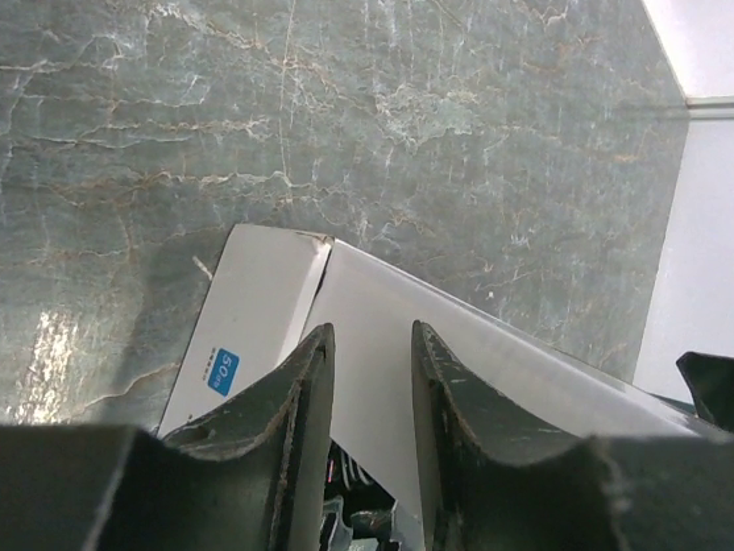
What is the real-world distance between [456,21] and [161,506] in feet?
1.101

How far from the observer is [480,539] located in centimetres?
6.2

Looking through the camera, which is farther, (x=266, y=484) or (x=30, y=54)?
(x=30, y=54)

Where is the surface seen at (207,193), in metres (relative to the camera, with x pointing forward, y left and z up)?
(0.216, 0.066, 0.034)

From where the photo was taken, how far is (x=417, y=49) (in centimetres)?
29.4

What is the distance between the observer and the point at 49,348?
182mm

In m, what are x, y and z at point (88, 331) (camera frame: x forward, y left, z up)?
(0.191, 0.102, -0.021)

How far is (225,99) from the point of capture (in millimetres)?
214

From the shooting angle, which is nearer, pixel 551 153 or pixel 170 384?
pixel 170 384

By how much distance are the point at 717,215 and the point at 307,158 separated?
0.766 m

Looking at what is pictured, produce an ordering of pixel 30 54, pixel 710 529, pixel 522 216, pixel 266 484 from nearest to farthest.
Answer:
pixel 710 529, pixel 266 484, pixel 30 54, pixel 522 216

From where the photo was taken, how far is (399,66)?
286 mm

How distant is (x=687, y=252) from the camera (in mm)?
786

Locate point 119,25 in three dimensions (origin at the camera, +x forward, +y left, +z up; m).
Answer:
(0.180, 0.087, 0.088)

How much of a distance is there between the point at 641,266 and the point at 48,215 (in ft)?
2.383

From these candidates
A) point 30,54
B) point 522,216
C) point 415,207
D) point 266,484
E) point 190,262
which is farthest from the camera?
point 522,216

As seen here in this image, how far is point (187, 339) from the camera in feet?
0.726

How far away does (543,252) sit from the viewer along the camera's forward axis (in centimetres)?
46.5

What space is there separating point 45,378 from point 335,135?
0.164 meters

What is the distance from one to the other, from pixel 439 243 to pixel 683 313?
621 mm

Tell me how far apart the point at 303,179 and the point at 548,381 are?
0.164 meters

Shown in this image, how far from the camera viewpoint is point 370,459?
0.157 metres

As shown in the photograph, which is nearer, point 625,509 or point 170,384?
point 625,509
